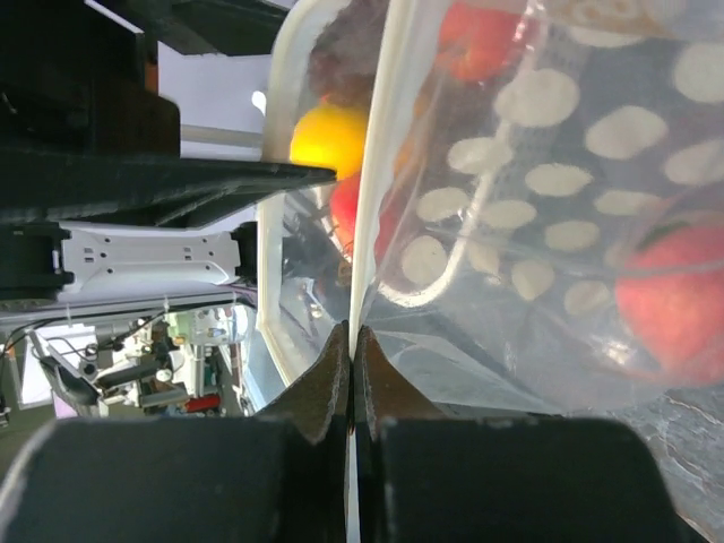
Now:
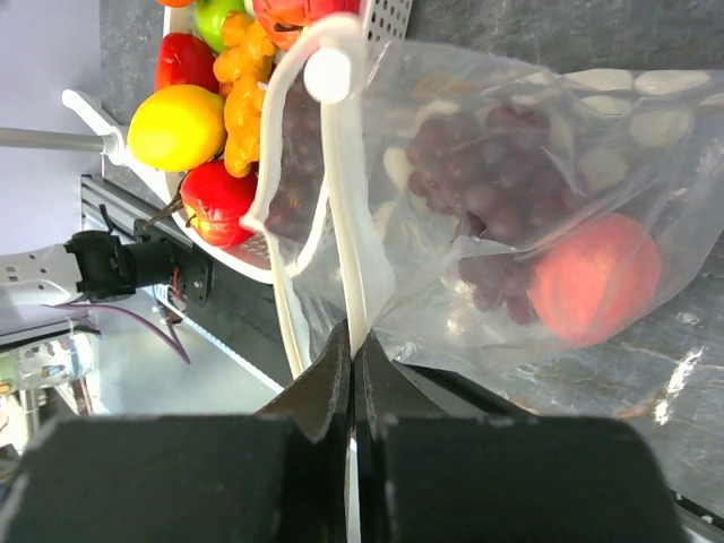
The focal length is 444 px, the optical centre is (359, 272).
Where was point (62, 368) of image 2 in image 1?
[224, 332]
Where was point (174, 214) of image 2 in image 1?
[323, 219]
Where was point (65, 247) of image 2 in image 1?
[230, 234]
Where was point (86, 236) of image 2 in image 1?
[249, 226]
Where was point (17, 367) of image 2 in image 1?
[191, 324]
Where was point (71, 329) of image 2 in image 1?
[234, 300]
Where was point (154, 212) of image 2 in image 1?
[312, 208]
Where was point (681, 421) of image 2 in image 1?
out of view
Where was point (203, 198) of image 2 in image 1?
[348, 209]
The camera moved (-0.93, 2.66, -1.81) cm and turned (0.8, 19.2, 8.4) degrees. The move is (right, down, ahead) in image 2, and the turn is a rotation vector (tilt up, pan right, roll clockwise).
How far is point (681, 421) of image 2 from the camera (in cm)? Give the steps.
In image 1: out of view, so can't triangulate
Depth by eye ≈ 29.0 cm
